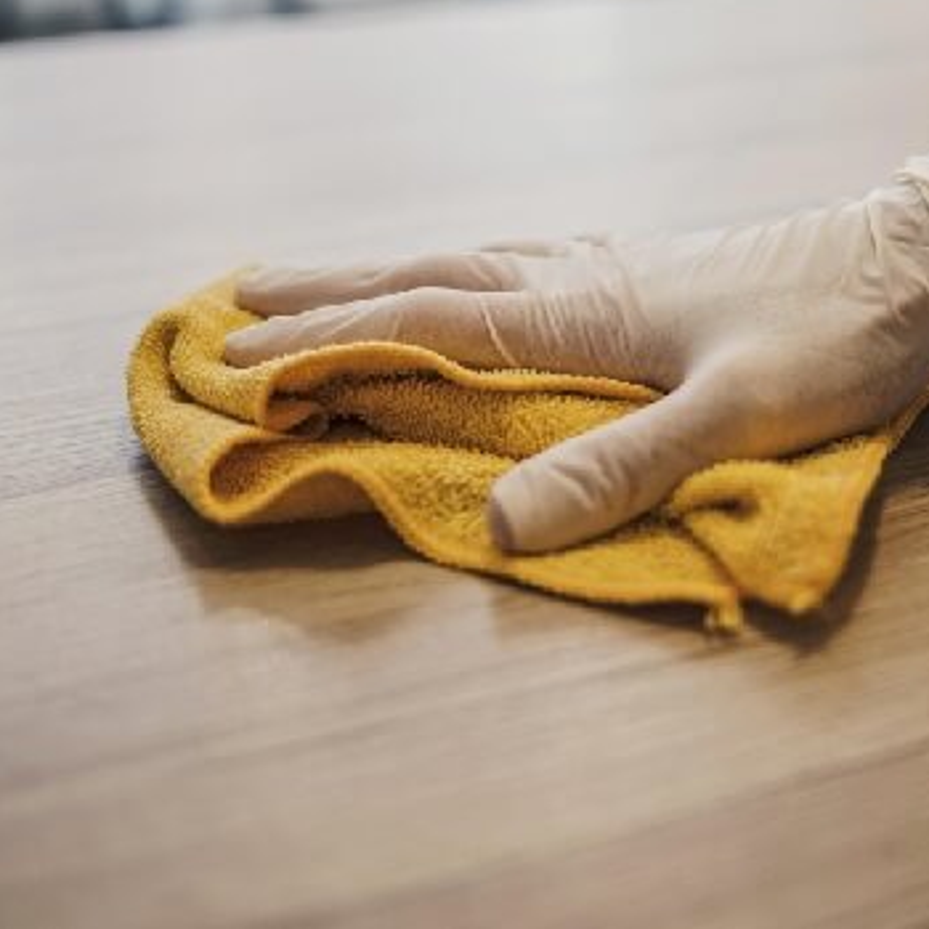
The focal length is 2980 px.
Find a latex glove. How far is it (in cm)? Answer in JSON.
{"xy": [688, 330], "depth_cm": 78.3}
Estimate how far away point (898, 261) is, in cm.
78.9
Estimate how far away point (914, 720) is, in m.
0.66
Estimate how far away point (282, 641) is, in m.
0.69
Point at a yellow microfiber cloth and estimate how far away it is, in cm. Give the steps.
Location: (465, 447)
Endpoints: (131, 399), (856, 526)
Size in the image = sqrt((856 - 131)^2 + (526 - 399)^2) = 736 px
Physical size ≈ 18.3 cm
Depth = focal length * physical size / size in the image = 2980 * 18.3 / 736 = 74.1 cm
